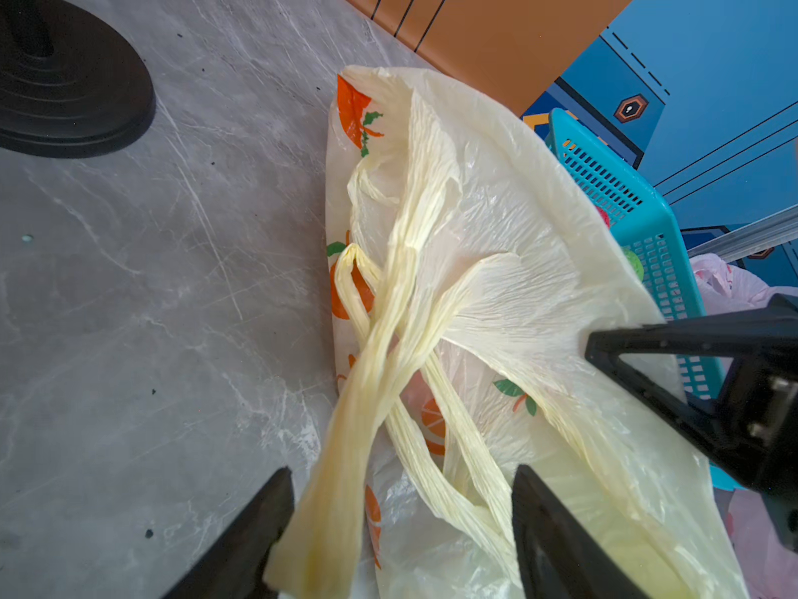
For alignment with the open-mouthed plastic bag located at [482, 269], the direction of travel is right.
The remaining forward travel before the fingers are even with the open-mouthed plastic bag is 9.8 centimetres.
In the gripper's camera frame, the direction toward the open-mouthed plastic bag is up.
